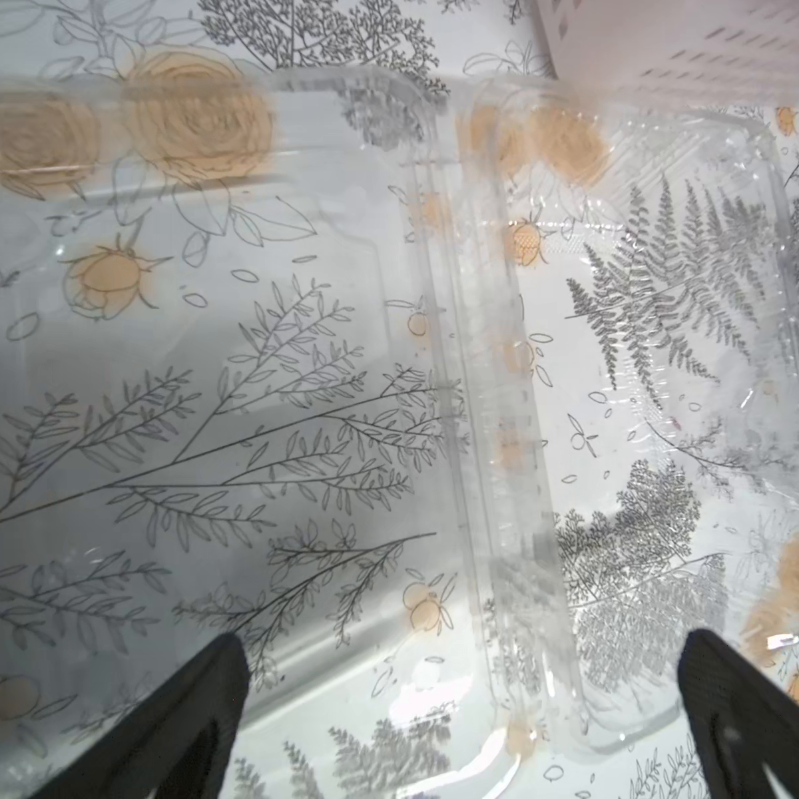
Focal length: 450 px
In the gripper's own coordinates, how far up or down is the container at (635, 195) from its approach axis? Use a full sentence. The gripper's vertical error to the container at (635, 195), expressed in its own frame, is 72 mm up.
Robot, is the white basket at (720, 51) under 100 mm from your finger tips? No.
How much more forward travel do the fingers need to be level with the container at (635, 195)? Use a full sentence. The along-axis distance from the fingertips to the container at (635, 195) works out to 167 mm.
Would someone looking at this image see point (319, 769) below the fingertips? Yes.
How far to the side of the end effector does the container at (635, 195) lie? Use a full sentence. The left/right gap between the gripper fingers and the container at (635, 195) measures 84 mm right.
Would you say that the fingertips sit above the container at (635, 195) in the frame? No.
